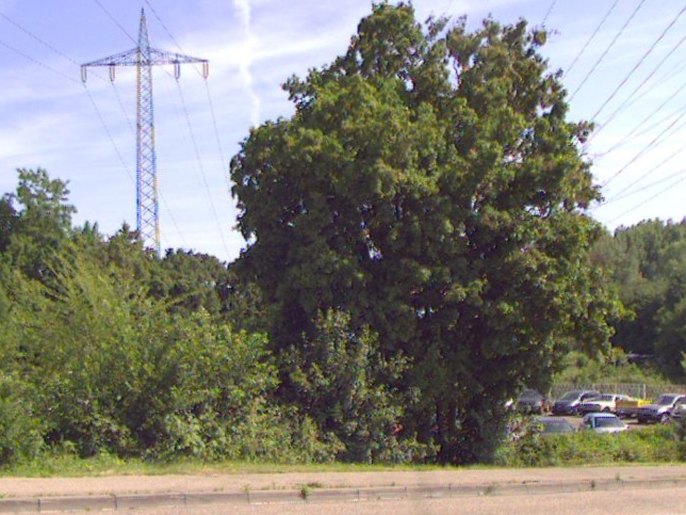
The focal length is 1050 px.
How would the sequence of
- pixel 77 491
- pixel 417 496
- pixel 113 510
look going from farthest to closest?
pixel 417 496
pixel 77 491
pixel 113 510

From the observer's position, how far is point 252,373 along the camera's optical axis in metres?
19.5

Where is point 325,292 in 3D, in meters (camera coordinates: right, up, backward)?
(-0.40, -0.72, -22.46)

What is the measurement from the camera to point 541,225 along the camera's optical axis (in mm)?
22971

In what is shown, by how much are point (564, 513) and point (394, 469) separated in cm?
510

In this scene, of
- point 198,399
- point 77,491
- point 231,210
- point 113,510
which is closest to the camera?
point 113,510

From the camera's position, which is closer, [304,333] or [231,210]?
[304,333]

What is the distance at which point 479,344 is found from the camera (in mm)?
22377

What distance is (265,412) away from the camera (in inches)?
783

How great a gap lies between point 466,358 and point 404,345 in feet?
5.58

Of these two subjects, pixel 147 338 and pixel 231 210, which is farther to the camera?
pixel 231 210

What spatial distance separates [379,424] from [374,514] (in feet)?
35.1

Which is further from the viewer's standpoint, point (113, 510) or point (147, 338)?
point (147, 338)

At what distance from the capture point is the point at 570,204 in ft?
77.4

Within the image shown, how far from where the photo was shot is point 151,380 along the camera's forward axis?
1870 cm

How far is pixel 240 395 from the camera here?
21139 mm

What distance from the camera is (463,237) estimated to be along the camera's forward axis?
24.9 metres

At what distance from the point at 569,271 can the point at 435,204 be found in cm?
301

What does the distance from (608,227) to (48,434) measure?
1229cm

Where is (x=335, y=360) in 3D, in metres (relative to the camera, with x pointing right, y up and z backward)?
(-0.16, -1.98, -21.10)

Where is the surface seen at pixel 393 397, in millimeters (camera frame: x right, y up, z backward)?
(989, -2629, -20723)

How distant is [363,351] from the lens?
2181cm

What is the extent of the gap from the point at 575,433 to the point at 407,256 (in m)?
15.0
